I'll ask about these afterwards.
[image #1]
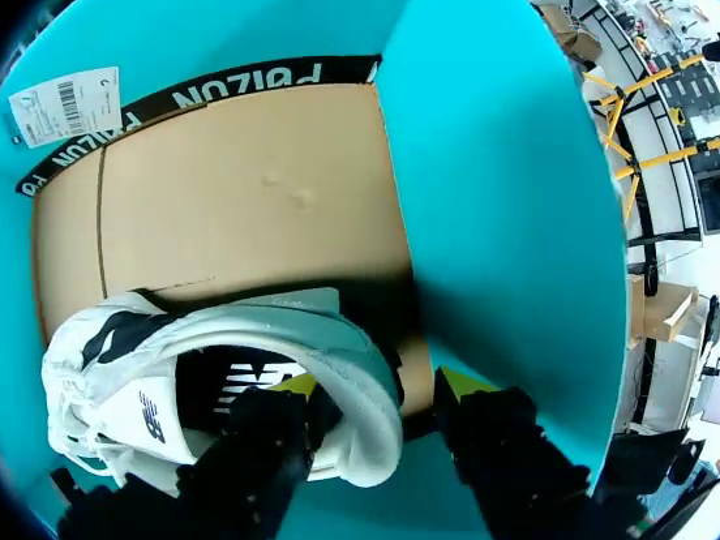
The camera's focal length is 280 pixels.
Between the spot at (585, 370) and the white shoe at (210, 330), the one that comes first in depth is the spot at (585, 370).
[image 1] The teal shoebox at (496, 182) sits 4 inches from the camera.
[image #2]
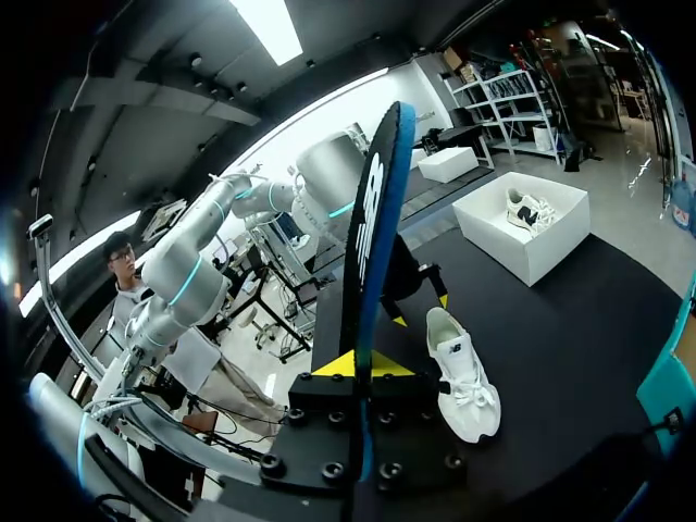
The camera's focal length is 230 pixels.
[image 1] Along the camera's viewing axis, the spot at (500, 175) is 3 inches out.
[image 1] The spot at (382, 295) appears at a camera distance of 8 inches.
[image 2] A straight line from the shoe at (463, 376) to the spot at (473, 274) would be 15 inches long.
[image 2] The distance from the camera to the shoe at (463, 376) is 13 inches.
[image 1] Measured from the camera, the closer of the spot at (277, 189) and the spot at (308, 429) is the spot at (308, 429).
